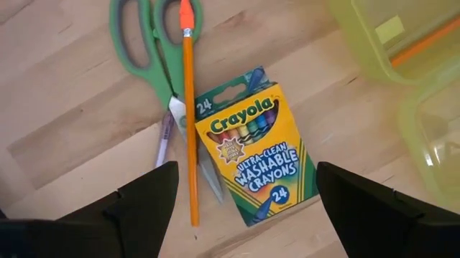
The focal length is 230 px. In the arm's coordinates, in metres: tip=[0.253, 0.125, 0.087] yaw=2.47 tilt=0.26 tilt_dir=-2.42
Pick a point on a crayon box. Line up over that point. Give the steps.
Crayon box: at (256, 155)
Where the gripper would land: (237, 143)
Gap right in the image ≈ 0.015 m
Gap up in the image ≈ -0.010 m
Image right, in the arm's axes = (cos(yaw), sin(yaw)) = (cos(2.47), sin(2.47)) = (-0.783, 0.622)
Image up, in the arm's axes = (-sin(yaw), cos(yaw)) = (-0.622, -0.783)
Move = gap right × image right + gap up × image up = 0.015 × (-0.783, 0.622) + (-0.010) × (-0.622, -0.783) = (-0.006, 0.017) m
Goal = tip + move = (0.253, 0.125) + (-0.006, 0.017) = (0.247, 0.142) m
Length of the move = √((-0.006)² + 0.017²) = 0.018 m
Lined up already (within 0.02 m)? 0.018 < 0.02, so yes
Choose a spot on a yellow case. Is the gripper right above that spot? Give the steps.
Yellow case: at (403, 67)
Where the gripper would land: (237, 143)
Gap right in the image ≈ 0.150 m
Gap up in the image ≈ 0.065 m
Image right, in the arm's axes = (cos(yaw), sin(yaw)) = (cos(2.47), sin(2.47)) = (-0.783, 0.622)
Image up, in the arm's axes = (-sin(yaw), cos(yaw)) = (-0.622, -0.783)
Move = gap right × image right + gap up × image up = 0.150 × (-0.783, 0.622) + 0.065 × (-0.622, -0.783) = (-0.158, 0.042) m
Goal = tip + move = (0.253, 0.125) + (-0.158, 0.042) = (0.095, 0.167) m
Length of the move = √((-0.158)² + 0.042²) = 0.163 m
Lined up (within 0.02 m)? 0.163 ≥ 0.02, so no
